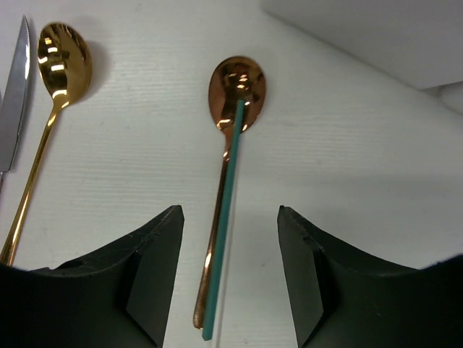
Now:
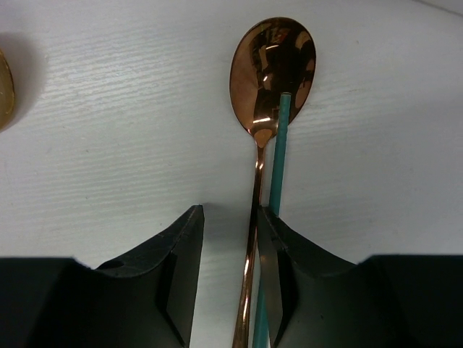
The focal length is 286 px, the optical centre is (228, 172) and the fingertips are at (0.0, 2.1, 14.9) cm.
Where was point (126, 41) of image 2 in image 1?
[169, 58]
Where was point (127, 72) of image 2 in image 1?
[166, 79]
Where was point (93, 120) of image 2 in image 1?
[136, 107]
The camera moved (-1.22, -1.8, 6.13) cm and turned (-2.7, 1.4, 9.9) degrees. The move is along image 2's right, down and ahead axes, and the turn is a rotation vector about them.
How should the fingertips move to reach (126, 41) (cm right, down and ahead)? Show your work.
Same point in image 1: (169, 58)
Lens distortion: small
With the camera's turn undone = (169, 58) rotated by (2.7, -1.4, -9.9) degrees = (140, 54)
Parallax in x = 140 - 126 = 14 px
Pixels from centre = 140 - 228 = -88 px
Depth = (focal length * move right - pixels from centre * move ahead) / parallax = (286 * (-1.22) - (-88) * 6.13) / 14 = (-348.92 - (-539.44)) / 14 = 190.52 / 14 = 13.6 cm
Right of the camera = (x - centre x) * depth / focal length = (126 - 228) * 13.6 / 286 = -4.9 cm
Down from the camera = (y - centre y) * depth / focal length = (41 - 172) * 13.6 / 286 = -6.2 cm
From the fingertips = (right, down, depth) - fingertips = (-4.9, -6.2, 13.6) - (0.0, 2.1, 14.9) = (-4.9, -8.3, -1.3) cm
Would the fingertips close on that exact spot? no
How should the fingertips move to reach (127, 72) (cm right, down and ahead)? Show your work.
Same point in image 1: (166, 79)
Lens distortion: small
With the camera's turn undone = (166, 79) rotated by (2.7, -1.4, -9.9) degrees = (141, 76)
Parallax in x = 141 - 127 = 14 px
Pixels from centre = 141 - 228 = -87 px
Depth = (focal length * move right - pixels from centre * move ahead) / parallax = (286 * (-1.22) - (-87) * 6.13) / 14 = (-348.92 - (-533.31)) / 14 = 184.39 / 14 = 13.2 cm
Right of the camera = (x - centre x) * depth / focal length = (127 - 228) * 13.2 / 286 = -4.7 cm
Down from the camera = (y - centre y) * depth / focal length = (72 - 172) * 13.2 / 286 = -4.6 cm
From the fingertips = (right, down, depth) - fingertips = (-4.7, -4.6, 13.2) - (0.0, 2.1, 14.9) = (-4.7, -6.7, -1.7) cm
Would the fingertips close on that exact spot? no
